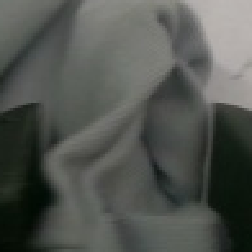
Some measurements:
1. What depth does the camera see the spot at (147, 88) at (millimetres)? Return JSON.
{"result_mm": 98}
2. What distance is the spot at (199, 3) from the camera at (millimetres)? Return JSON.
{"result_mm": 139}
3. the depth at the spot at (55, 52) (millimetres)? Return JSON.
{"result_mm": 122}
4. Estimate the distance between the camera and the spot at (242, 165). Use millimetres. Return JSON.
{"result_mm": 84}
